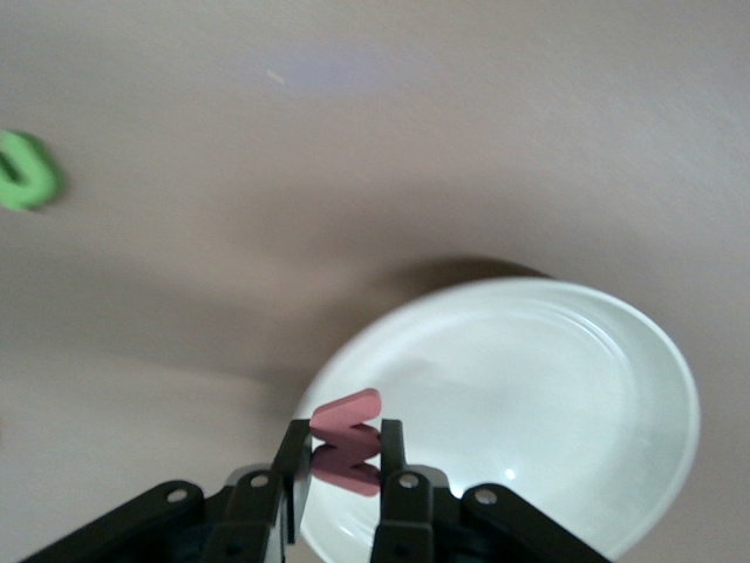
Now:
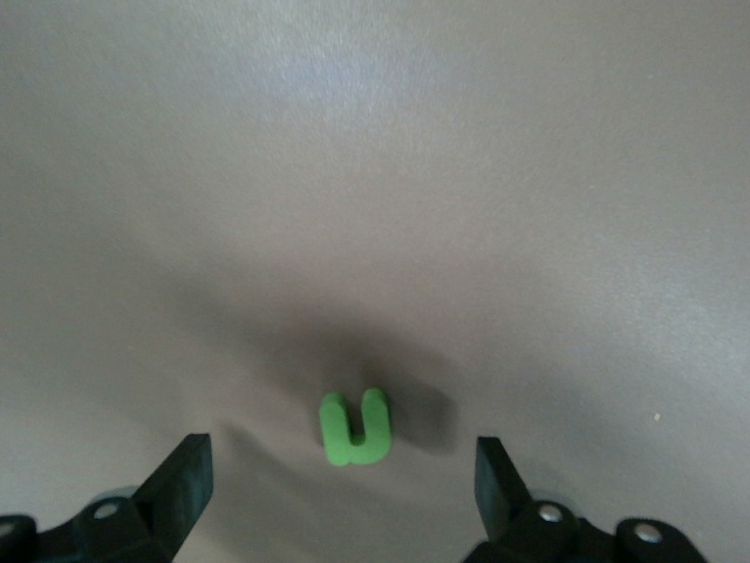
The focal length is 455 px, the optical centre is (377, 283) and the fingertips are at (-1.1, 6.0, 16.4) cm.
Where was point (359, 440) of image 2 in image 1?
[21, 181]
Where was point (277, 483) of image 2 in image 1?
out of view
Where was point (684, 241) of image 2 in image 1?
out of view
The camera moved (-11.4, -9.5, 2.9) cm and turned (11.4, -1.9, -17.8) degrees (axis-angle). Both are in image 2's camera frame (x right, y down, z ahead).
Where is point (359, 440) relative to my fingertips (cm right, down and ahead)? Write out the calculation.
Same point in image 1: (21, 181)
Lens distortion: small
Without the rotation = (21, 181) rotated by (-11.4, 1.9, 17.8) degrees = (91, 179)
Shift in x = 91 − 359 = -268 px
Pixels from centre = 91 − 377 = -286 px
Depth = (focal length × move right − pixels from centre × move ahead) ÷ shift = (455 × (-11.4) − (-286) × 2.9) ÷ (-268) = (-5187 − (-829.4)) ÷ (-268) = -4357.6 ÷ (-268) = 16.3 cm
Right of the camera = (x − centre x) × depth ÷ focal length = (359 − 377) × 16.3 ÷ 455 = -0.6 cm
Down from the camera = (y − centre y) × depth ÷ focal length = (440 − 283) × 16.3 ÷ 455 = 5.6 cm
Offset = (right, down, depth) − fingertips = (-0.6, 5.6, 16.3) − (-1.1, 6.0, 16.4) = (0.5, -0.4, -0.1) cm
If I closed now, would that point be between the fingertips? yes
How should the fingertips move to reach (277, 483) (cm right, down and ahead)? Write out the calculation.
Same point in image 1: out of view, so can't triangulate
Estimated depth ≈ 16.8 cm
Right of the camera ≈ -3.8 cm
Down from the camera ≈ 7.5 cm
Offset = (right, down, depth) − fingertips = (-3.8, 7.5, 16.8) − (-1.1, 6.0, 16.4) = (-2.7, 1.5, 0.4) cm
If I closed now, would that point be between the fingertips? maybe
